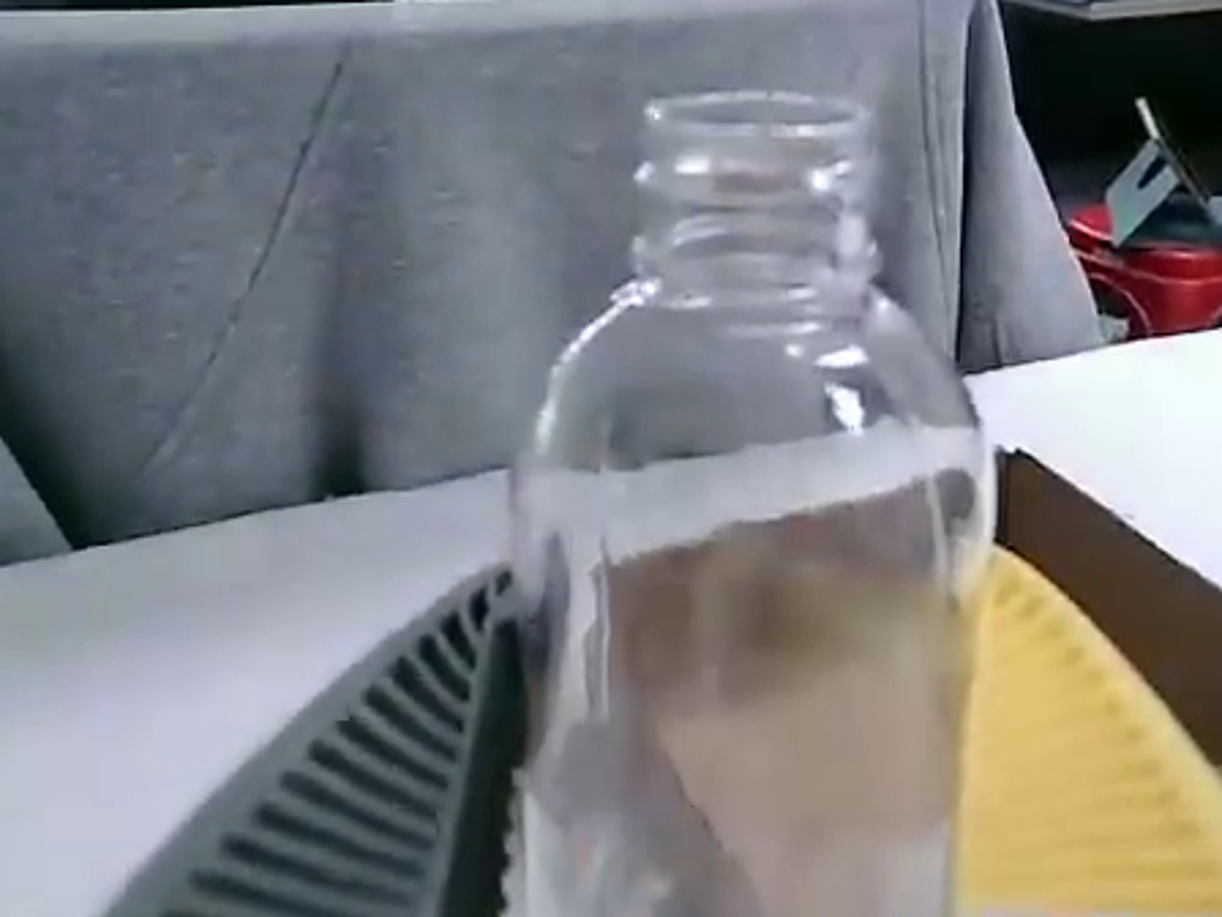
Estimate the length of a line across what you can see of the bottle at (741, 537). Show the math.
True span ≈ 4.2 cm
Edge pixels: (514, 537), (986, 537)
Span in the image = 986 - 514 = 472 px
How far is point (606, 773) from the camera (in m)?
0.107
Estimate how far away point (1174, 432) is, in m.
0.509
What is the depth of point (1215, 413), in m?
0.523
